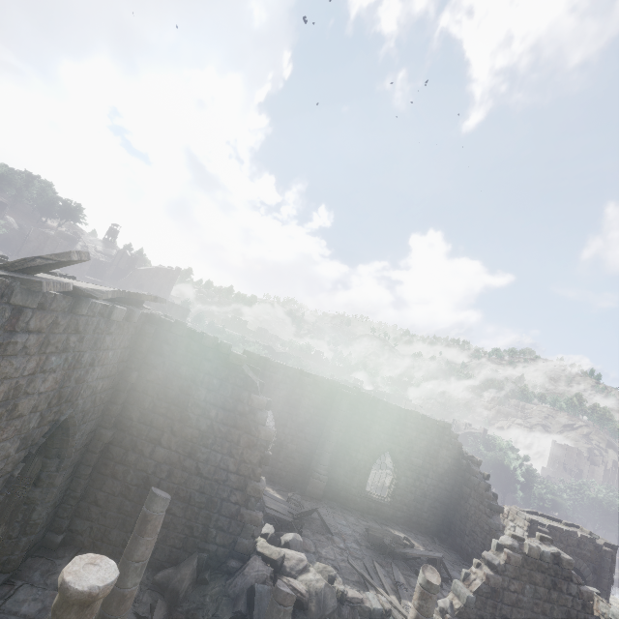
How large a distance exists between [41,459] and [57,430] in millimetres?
940

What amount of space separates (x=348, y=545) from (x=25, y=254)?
78.4 meters

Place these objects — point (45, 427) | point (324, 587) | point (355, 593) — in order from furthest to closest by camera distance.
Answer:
point (355, 593)
point (324, 587)
point (45, 427)

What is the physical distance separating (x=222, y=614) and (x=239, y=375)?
6.20m

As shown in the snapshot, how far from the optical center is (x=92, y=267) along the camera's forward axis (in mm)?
75062

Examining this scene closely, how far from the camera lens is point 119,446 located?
9.45m

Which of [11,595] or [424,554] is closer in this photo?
[11,595]

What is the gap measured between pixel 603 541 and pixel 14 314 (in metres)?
33.2

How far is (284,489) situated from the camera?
1825cm

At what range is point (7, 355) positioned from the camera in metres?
4.99

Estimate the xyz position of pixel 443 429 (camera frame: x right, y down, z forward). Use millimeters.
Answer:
(9069, 8152, 20953)

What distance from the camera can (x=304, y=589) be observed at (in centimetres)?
916

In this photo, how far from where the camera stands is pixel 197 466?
9648mm

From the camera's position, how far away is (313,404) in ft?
65.3

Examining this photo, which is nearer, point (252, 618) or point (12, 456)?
point (12, 456)

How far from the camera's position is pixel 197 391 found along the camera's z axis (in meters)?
10.0

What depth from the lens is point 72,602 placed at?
136 inches

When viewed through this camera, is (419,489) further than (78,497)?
Yes

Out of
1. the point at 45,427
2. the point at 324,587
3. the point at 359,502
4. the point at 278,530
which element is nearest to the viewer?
the point at 45,427

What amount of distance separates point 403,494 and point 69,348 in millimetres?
20664

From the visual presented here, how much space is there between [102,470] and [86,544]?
1.98 meters

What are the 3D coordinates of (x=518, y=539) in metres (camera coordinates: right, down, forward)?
(7.64, 8.38, 11.30)

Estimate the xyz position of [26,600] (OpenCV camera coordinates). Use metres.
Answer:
(-6.44, 6.61, 7.04)
